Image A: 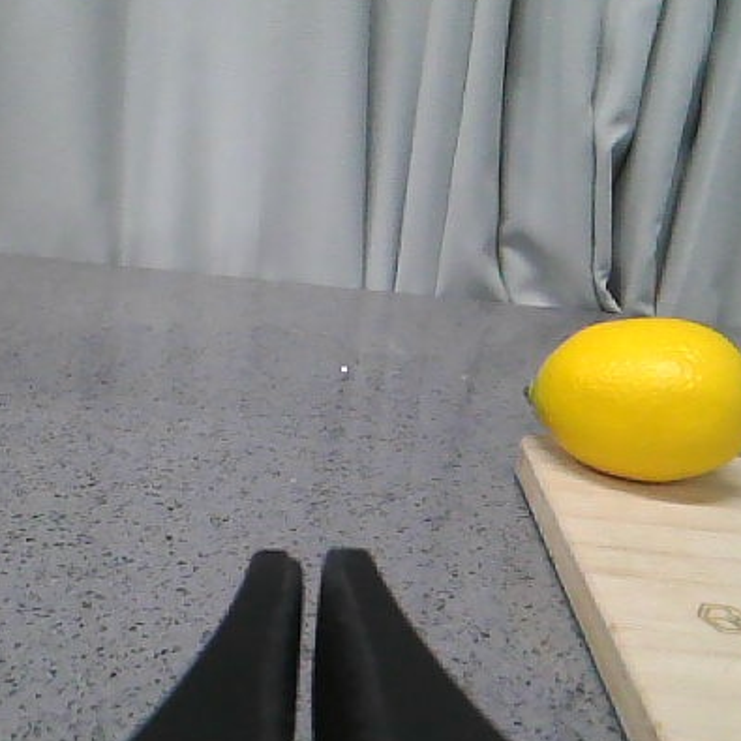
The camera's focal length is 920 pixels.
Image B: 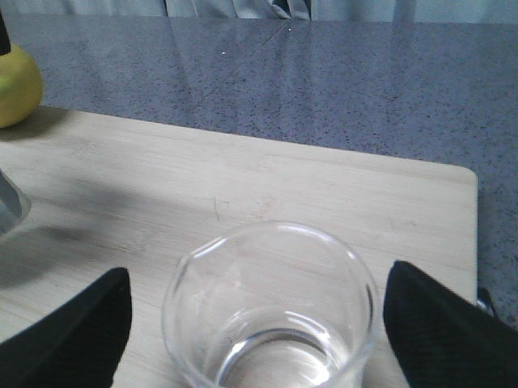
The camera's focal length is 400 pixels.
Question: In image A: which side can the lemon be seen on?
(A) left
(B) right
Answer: B

